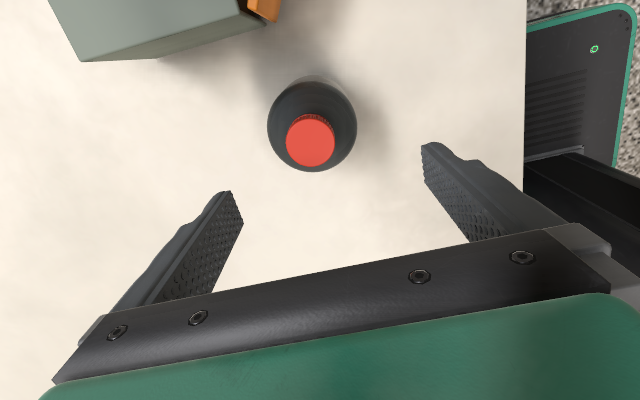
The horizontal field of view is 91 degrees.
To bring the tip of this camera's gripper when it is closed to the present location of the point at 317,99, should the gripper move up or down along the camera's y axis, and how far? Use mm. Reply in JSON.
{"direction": "up", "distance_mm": 79}

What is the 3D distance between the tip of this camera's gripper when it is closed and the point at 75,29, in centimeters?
22.1

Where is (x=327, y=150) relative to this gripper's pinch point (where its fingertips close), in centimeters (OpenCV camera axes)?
(0.2, -3.2, 7.1)

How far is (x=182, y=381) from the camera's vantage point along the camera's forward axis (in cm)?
5.7

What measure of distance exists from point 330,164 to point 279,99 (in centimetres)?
7.5

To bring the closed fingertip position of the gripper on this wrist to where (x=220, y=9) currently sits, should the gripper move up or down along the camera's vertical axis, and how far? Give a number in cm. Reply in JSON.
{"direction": "up", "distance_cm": 12.7}

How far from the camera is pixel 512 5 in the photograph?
325mm

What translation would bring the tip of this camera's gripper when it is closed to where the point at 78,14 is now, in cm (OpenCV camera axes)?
(-17.7, -12.5, 4.1)

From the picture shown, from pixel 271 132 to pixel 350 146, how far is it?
2.94 inches

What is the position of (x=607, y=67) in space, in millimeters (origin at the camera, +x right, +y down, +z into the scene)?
(773, -356, 851)

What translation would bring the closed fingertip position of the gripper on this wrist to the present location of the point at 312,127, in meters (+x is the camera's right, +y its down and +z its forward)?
(-0.010, -0.049, 0.063)

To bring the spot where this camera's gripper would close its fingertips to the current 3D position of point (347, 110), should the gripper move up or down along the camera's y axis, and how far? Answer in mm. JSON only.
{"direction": "up", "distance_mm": 72}

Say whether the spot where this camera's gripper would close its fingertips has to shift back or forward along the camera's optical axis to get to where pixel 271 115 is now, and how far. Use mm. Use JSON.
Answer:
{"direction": "forward", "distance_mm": 101}

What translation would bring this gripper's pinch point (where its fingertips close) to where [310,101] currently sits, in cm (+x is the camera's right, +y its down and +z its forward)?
(-1.2, -7.7, 8.7)

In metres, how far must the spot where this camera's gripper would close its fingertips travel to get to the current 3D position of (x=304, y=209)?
0.243

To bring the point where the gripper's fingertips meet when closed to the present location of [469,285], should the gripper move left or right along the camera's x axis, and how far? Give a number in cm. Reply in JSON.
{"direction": "right", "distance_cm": 2.5}

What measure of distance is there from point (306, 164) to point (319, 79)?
0.315ft

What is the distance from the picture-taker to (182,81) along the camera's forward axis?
0.358m

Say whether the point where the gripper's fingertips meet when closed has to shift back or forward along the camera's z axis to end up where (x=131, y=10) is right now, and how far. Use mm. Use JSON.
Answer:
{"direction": "forward", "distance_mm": 40}

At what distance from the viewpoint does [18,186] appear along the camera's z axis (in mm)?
415
